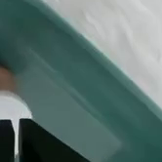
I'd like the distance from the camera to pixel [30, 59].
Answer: 17.8cm
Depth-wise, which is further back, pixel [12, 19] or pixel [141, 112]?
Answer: pixel [141, 112]
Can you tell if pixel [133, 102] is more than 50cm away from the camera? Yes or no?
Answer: no
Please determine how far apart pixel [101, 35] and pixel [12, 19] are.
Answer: 4.9cm
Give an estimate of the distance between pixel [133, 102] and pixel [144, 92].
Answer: 0.9cm
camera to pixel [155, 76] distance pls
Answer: 20.1cm
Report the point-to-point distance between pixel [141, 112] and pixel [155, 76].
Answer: 2.3cm
